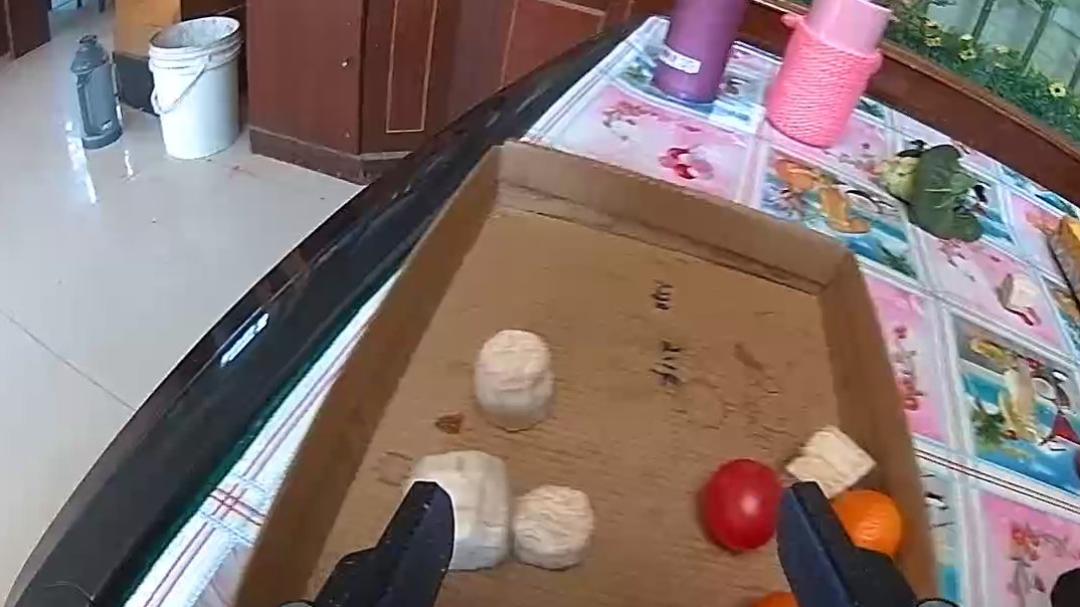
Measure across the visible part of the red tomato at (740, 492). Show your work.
Real size ≈ 3.4 cm
Opposite edges: (726, 551), (749, 458)
Size in the image = √((749 - 726)² + (551 - 458)²) = 96 px
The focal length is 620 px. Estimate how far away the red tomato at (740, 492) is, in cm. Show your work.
Distance from the camera = focal length · real size / size in the image = 620 · 3.4 / 96 = 22.0 cm
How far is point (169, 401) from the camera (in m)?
0.198
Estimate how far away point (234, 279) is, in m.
1.222
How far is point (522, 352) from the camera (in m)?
0.217
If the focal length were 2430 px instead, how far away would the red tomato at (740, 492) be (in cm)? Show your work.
Distance from the camera = focal length · real size / size in the image = 2430 · 3.4 / 96 = 86.1 cm
